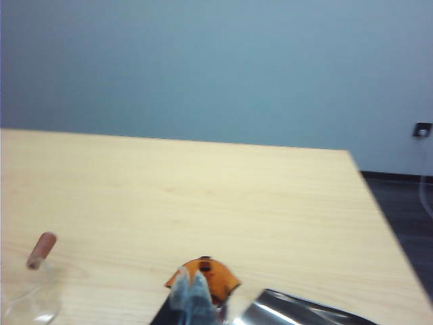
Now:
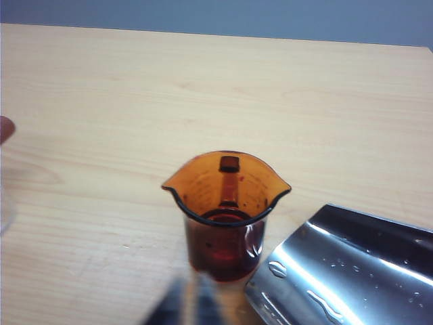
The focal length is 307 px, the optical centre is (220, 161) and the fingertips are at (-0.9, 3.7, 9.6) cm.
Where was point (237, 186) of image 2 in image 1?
[210, 281]
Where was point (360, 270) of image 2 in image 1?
out of view
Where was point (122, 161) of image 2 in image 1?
[130, 257]
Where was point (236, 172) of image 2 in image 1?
[209, 271]
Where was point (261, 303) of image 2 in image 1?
out of view
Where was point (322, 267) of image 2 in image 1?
out of view
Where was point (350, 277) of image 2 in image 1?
out of view
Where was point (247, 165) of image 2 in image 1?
[215, 267]
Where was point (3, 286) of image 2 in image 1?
out of view
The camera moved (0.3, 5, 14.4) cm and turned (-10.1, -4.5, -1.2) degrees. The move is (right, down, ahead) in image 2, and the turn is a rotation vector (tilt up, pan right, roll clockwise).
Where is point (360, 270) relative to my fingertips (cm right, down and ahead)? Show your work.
In image 1: out of view, so can't triangulate
Estimated depth ≈ 18.0 cm
Right of the camera = (x - centre x) * depth / focal length = (360 - 220) * 18.0 / 307 = 8.2 cm
Down from the camera = (y - centre y) * depth / focal length = (270 - 161) * 18.0 / 307 = 6.4 cm
From the fingertips = (right, down, depth) - fingertips = (8.2, 6.4, 18.0) - (-0.9, 3.7, 9.6) = (9.1, 2.7, 8.4) cm
Would the fingertips close on that exact spot? no
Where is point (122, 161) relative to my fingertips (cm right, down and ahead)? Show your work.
In image 1: (130, 257)
Lens distortion: small
Corrected for the turn = (130, 257) rotated by (10.1, 4.5, 1.2) degrees = (157, 197)
Disparity in y = 197 - 161 = 36 px
Pixels from centre = 197 - 161 = 36 px
Depth = (focal length * move down - pixels from centre * move ahead) / disparity = (307 * 5 - 36 * 14.4) / 36 = (1535 - 518.4) / 36 = 1016.6 / 36 = 28.2 cm
Right of the camera = (x - centre x) * depth / focal length = (122 - 220) * 28.2 / 307 = -9.0 cm
Down from the camera = (y - centre y) * depth / focal length = (161 - 161) * 28.2 / 307 = 0.0 cm
From the fingertips = (right, down, depth) - fingertips = (-9.0, 0.0, 28.2) - (-0.9, 3.7, 9.6) = (-8.1, -3.7, 18.6) cm
Would the fingertips close on that exact spot? no
